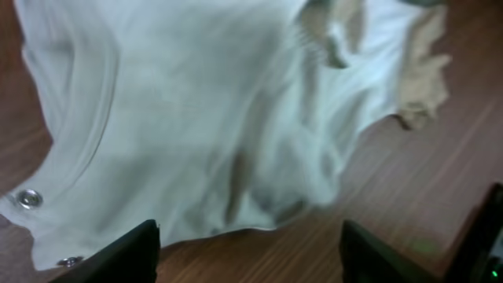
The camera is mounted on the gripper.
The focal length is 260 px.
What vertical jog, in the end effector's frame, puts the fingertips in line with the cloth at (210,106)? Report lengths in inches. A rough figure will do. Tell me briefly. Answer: Shift 1 in up.
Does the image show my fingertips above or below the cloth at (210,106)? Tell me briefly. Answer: In the image, the fingertips are below the cloth at (210,106).
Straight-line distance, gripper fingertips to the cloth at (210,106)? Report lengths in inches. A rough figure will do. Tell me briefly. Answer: About 3 in from the cloth.
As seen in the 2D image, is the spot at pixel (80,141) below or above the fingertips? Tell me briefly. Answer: The spot at pixel (80,141) appears above the fingertips in the 2D image.
